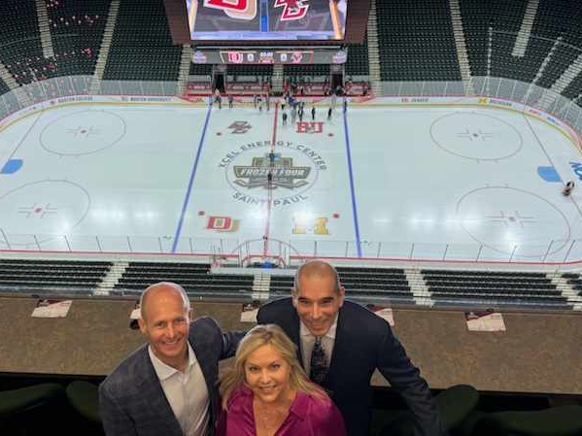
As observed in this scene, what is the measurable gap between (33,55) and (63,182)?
1163 centimetres

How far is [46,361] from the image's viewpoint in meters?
4.64

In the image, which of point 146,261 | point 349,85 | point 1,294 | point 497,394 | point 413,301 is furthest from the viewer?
point 349,85

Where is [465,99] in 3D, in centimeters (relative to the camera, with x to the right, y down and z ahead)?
(885, -603, 2597)

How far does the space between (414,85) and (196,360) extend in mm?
24295

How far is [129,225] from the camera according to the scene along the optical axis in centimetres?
1750

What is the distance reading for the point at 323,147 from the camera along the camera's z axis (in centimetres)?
2233

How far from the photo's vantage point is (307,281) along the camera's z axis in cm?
356

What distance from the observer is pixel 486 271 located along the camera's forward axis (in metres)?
15.2

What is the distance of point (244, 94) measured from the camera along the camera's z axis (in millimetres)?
26055

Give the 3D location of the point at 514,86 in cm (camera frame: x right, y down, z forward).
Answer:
(1092, -644, 2522)

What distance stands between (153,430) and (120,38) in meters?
28.9

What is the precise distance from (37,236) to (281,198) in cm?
879

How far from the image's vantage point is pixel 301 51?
23.7 metres

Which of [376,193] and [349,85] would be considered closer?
[376,193]

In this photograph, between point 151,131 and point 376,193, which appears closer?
point 376,193

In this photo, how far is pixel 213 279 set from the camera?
13528 mm

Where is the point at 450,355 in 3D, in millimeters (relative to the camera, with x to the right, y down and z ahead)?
(1487, 1294, 4802)

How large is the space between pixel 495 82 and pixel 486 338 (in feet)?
76.8

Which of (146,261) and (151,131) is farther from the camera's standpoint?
(151,131)

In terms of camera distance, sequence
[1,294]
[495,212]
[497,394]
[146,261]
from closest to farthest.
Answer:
[497,394]
[1,294]
[146,261]
[495,212]

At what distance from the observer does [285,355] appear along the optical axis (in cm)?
308

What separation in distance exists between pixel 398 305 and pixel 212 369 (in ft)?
8.06
